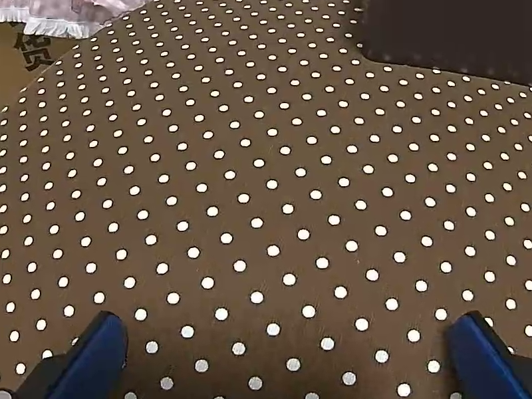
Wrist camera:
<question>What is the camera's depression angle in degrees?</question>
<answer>54</answer>
